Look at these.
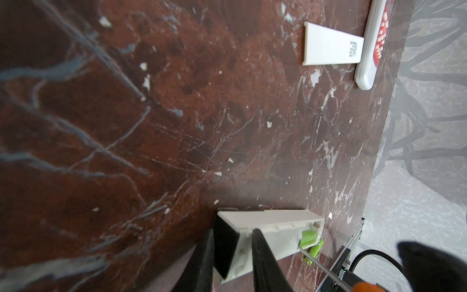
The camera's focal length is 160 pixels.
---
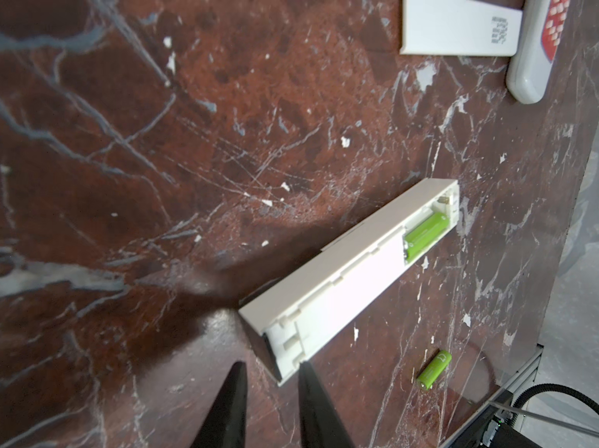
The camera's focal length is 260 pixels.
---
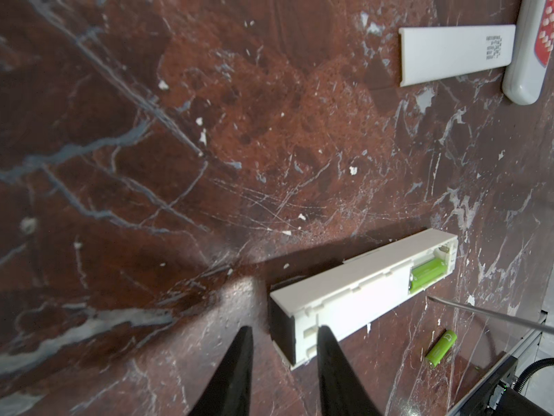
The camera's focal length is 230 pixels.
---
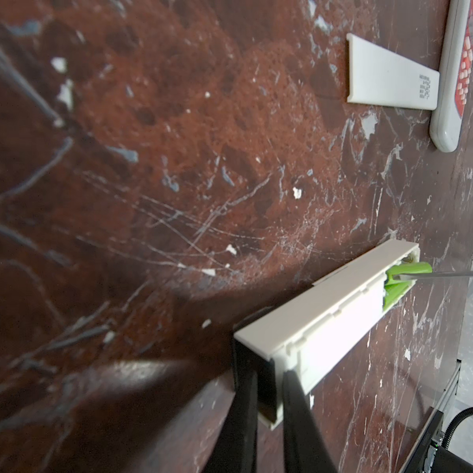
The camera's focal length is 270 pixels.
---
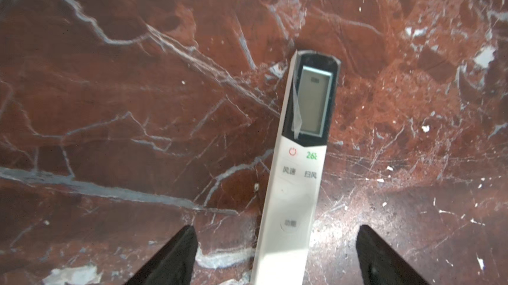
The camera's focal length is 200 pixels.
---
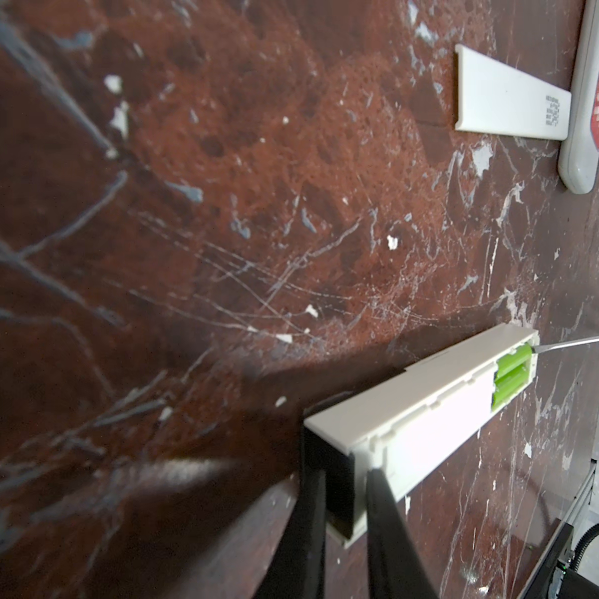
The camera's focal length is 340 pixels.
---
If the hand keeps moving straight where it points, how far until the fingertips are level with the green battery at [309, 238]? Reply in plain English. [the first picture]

Looks like 0.040 m.

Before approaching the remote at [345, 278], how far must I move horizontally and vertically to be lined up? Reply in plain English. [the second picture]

The offset is 0.033 m right and 0.017 m up.

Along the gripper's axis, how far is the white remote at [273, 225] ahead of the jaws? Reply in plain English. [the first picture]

Roughly 0.017 m ahead of the tips.

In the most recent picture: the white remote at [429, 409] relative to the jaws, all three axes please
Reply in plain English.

The white remote at [429, 409] is 0.029 m right, 0.007 m up and 0.022 m forward.

